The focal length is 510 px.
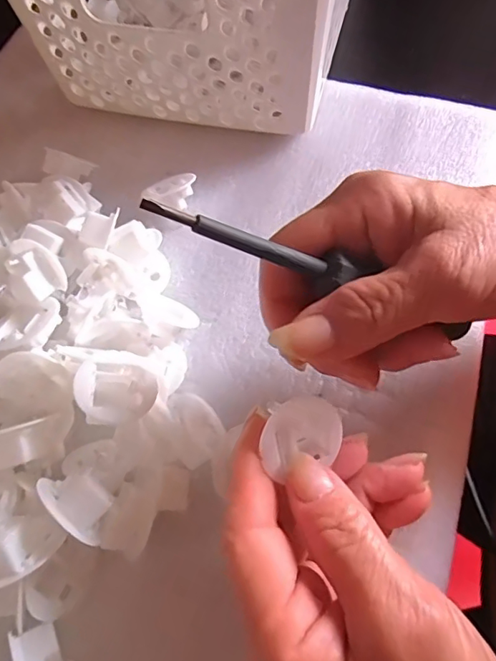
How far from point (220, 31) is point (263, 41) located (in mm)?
23

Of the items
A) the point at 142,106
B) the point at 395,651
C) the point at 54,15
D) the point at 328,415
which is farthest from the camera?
the point at 142,106

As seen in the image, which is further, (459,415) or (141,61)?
(141,61)

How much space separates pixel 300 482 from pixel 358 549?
3.0 centimetres

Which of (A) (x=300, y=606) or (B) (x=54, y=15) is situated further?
(B) (x=54, y=15)

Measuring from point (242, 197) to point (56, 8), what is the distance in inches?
5.64

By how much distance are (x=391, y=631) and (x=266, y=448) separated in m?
0.064

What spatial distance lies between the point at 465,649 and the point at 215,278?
197 millimetres

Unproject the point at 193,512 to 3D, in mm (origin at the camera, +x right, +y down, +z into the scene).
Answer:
(-22, 75, 226)

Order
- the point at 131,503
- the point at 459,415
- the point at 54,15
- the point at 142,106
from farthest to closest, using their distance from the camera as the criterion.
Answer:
the point at 142,106, the point at 54,15, the point at 459,415, the point at 131,503

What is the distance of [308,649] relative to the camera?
0.510 feet

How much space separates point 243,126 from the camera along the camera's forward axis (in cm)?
32.2

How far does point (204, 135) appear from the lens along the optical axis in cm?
33.2

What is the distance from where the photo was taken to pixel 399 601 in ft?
0.506

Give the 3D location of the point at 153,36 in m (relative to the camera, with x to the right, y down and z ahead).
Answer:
(-0.051, -0.161, 0.269)

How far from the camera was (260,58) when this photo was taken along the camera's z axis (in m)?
0.266

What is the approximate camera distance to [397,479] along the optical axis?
0.196m

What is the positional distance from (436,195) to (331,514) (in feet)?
0.378

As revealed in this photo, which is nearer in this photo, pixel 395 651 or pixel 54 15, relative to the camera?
pixel 395 651

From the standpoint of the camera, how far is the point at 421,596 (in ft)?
0.516

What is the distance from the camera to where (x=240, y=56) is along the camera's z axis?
26.8cm

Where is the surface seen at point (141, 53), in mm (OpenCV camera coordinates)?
(-60, -159, 283)

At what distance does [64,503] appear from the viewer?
202mm
